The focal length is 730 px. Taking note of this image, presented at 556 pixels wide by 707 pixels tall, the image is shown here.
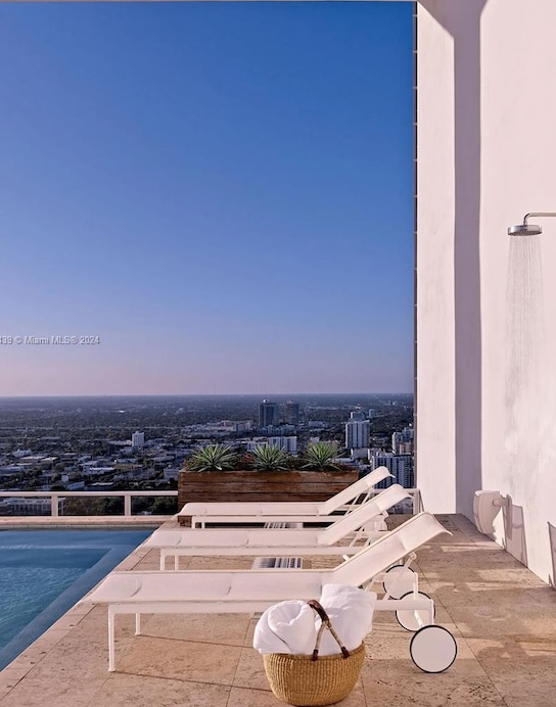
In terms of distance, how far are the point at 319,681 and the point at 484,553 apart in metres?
2.80

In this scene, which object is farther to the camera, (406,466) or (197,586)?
(406,466)

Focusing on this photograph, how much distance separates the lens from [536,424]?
451 cm

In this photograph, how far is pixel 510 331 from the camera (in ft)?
16.4

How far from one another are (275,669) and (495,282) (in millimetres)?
3544

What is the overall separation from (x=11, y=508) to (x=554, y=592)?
553cm

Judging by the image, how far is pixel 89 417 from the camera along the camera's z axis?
469 inches

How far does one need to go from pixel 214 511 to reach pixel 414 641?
2742mm

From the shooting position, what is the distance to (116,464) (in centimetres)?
1047

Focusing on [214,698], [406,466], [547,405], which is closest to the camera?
[214,698]

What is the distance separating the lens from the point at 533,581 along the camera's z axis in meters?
4.36

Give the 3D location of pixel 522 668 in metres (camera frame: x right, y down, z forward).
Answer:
(1.01, 1.30, 3.01)

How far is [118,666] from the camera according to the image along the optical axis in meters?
3.11

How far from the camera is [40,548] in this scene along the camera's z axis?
671 cm

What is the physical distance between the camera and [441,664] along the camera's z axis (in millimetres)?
2978

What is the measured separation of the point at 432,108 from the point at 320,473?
4.07 m

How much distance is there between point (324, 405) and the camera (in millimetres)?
12059

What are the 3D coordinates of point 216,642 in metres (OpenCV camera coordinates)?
(-0.29, 1.34, 3.44)

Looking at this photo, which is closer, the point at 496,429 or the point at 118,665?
the point at 118,665

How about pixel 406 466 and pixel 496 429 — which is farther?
pixel 406 466

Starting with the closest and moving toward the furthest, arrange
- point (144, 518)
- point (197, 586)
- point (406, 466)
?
1. point (197, 586)
2. point (144, 518)
3. point (406, 466)

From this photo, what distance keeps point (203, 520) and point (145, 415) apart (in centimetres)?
676

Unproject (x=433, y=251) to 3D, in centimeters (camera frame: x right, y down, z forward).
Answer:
(166, -108, 776)
